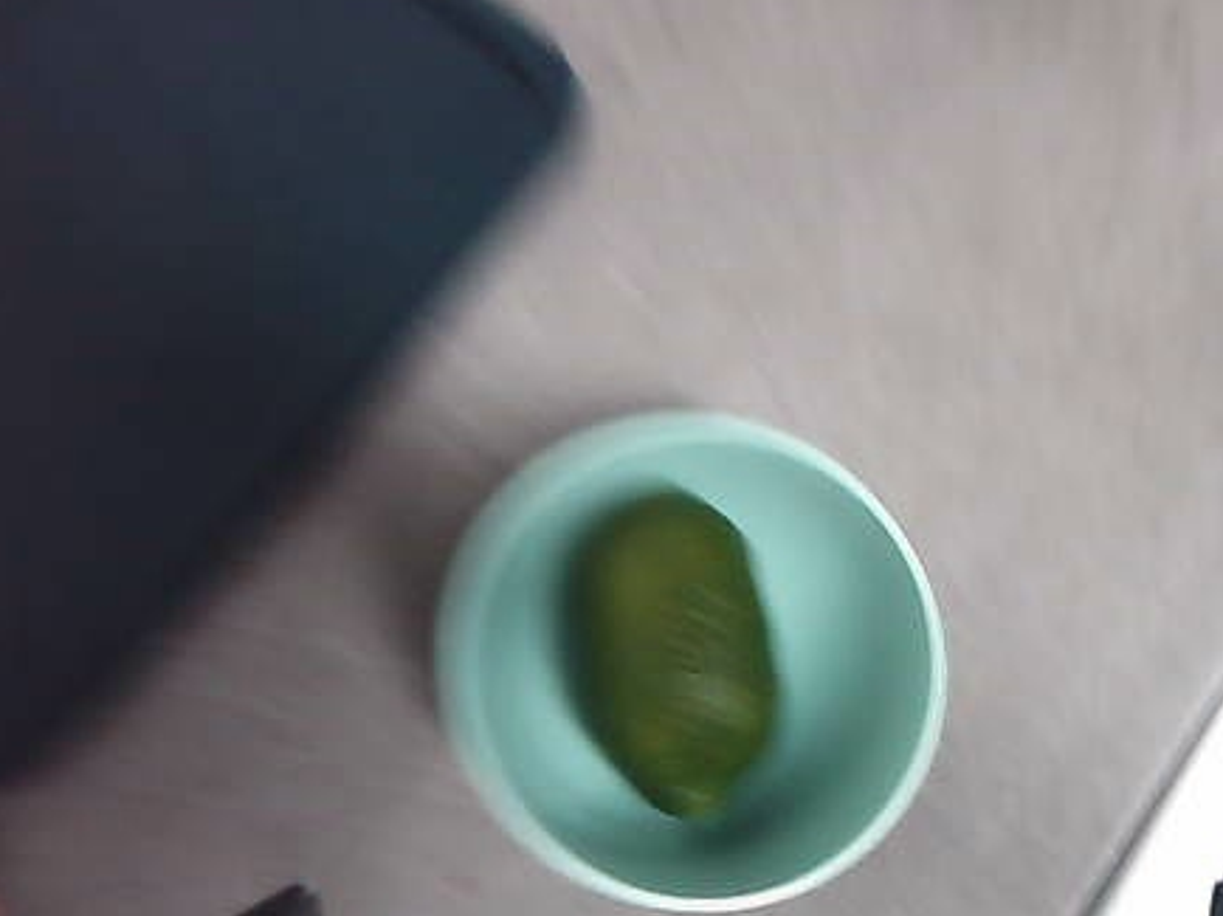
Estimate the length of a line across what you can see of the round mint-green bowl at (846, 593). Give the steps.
Actual size ≈ 12.5 cm
Edges: (691, 412), (691, 908)
Size in pixels = 908 - 412 = 496 px
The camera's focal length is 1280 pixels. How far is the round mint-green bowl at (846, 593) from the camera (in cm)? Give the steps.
Distance from the camera = focal length · actual size / size in pixels = 1280 · 12.5 / 496 = 32.3 cm
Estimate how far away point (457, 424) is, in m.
0.373
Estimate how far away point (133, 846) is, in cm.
33.9
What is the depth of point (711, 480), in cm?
34.3
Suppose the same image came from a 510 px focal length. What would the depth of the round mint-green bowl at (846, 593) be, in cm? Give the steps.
Distance from the camera = focal length · actual size / size in pixels = 510 · 12.5 / 496 = 12.9 cm
